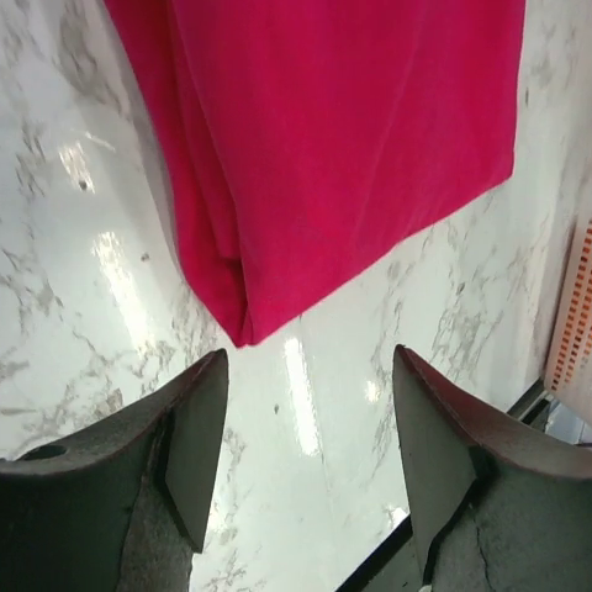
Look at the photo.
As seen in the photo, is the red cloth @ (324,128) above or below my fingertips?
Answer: above
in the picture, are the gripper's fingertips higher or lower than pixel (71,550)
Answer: higher
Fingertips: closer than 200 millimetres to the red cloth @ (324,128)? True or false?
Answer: true
